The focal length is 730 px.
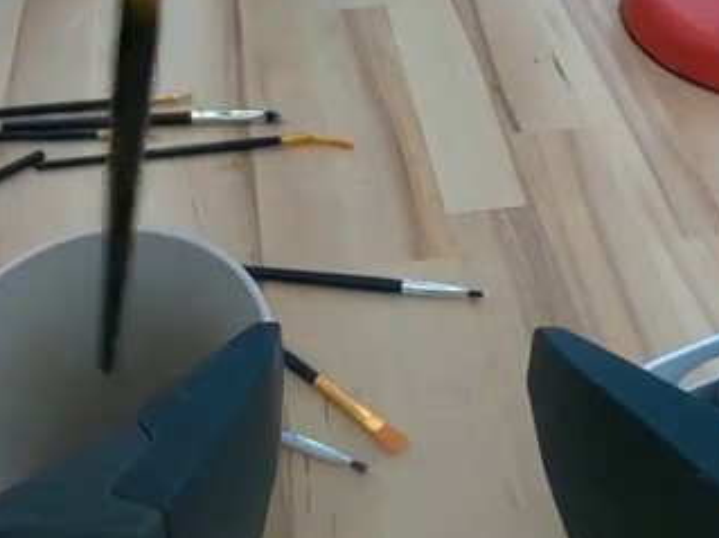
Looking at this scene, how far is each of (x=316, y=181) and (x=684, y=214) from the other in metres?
0.185

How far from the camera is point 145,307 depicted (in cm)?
22.0

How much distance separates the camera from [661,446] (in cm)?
7.1

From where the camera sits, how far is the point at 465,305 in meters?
0.333

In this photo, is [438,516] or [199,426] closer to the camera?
[199,426]

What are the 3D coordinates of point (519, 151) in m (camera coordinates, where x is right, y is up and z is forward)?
(0.085, 0.062, 0.390)

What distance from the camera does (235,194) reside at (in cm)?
37.1

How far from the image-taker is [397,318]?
32.8cm

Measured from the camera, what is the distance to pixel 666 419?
0.075 metres

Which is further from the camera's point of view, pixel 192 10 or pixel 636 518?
pixel 192 10

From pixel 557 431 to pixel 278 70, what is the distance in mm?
367

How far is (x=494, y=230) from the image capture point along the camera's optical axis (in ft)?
1.178

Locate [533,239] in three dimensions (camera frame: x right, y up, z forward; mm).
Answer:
(84, 14, 357)

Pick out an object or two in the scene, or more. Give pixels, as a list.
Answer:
- brush [127,113]

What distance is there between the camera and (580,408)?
8.8cm

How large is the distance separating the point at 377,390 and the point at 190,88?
0.710 ft

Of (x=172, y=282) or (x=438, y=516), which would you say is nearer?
(x=172, y=282)
